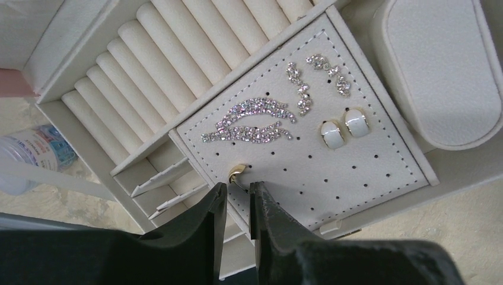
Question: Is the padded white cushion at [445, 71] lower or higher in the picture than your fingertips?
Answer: higher

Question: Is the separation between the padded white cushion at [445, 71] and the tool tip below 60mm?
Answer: no

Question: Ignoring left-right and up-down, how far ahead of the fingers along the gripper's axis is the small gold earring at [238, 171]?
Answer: 0.006m

